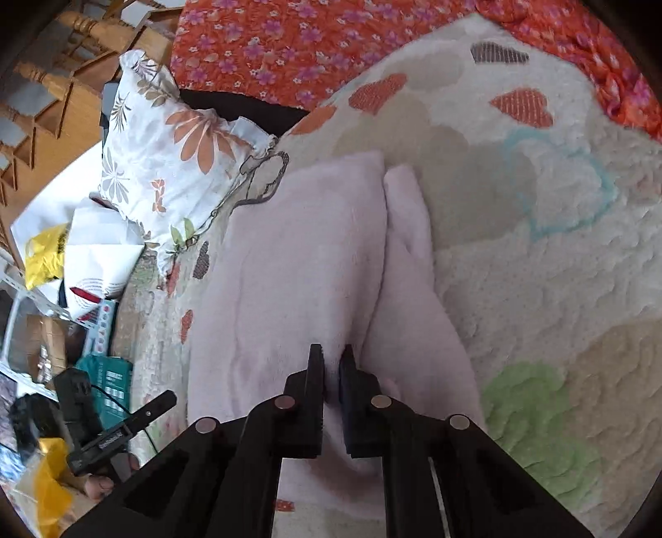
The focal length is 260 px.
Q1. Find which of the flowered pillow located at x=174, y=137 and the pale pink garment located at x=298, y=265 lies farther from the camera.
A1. flowered pillow

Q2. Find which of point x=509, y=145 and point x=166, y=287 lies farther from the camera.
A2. point x=166, y=287

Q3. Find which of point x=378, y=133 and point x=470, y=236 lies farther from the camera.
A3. point x=378, y=133

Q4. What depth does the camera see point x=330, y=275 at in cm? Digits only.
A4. 13.7

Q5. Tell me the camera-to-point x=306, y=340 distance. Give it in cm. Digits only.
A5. 13.1

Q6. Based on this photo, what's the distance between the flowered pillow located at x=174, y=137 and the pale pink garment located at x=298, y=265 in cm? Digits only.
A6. 40.0

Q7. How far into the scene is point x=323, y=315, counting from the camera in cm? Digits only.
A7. 12.9

